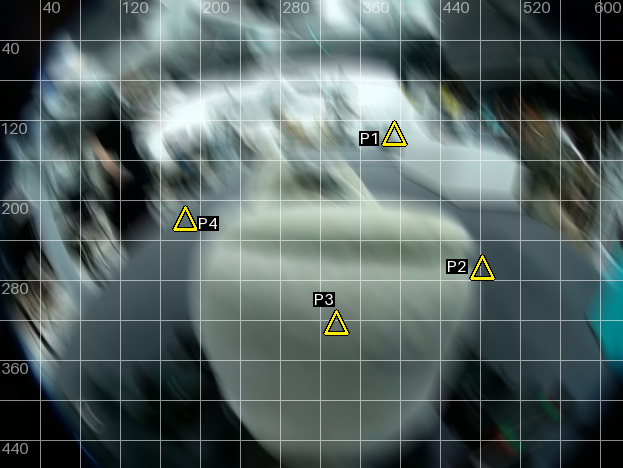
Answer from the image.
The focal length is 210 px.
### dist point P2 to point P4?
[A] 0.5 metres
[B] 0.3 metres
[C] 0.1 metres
A

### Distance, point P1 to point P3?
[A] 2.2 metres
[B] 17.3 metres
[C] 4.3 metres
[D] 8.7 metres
C

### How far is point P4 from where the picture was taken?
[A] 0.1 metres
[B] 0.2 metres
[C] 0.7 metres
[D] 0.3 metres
D

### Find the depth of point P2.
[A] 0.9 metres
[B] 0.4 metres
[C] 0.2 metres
C

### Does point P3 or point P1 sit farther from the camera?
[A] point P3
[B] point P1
B

